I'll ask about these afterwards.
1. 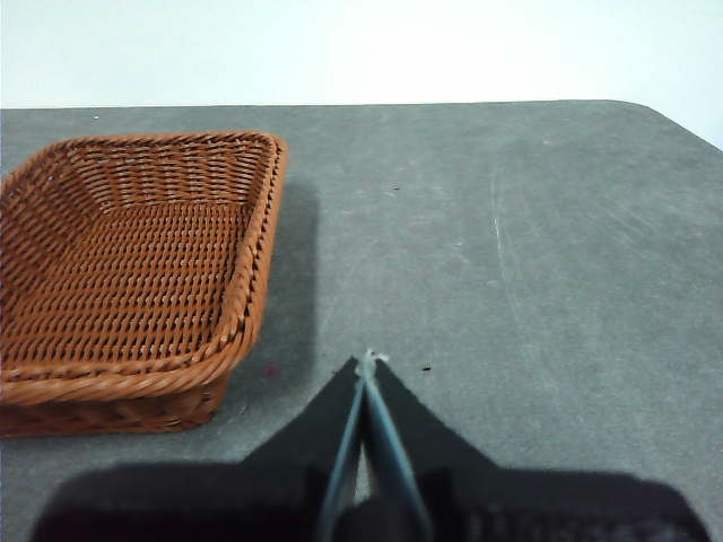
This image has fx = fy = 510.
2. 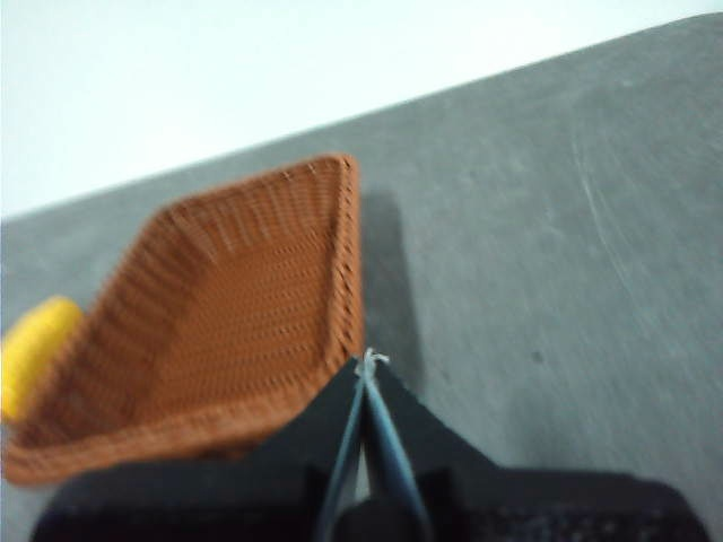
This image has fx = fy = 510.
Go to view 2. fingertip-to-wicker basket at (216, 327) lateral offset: 11.6 centimeters to the left
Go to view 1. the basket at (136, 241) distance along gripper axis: 25.3 centimeters
